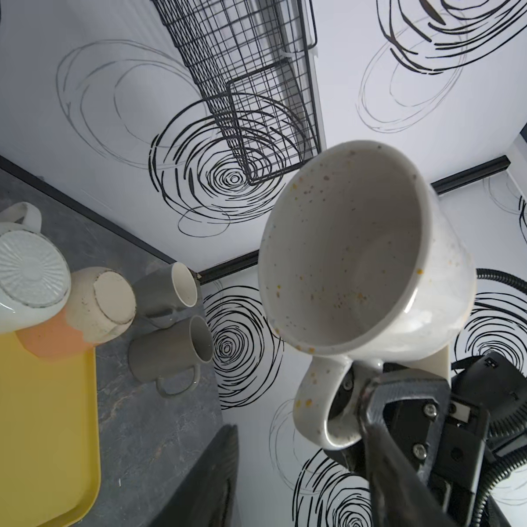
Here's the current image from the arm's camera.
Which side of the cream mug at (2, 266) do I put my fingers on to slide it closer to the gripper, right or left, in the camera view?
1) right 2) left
2
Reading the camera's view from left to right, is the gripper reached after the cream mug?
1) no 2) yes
2
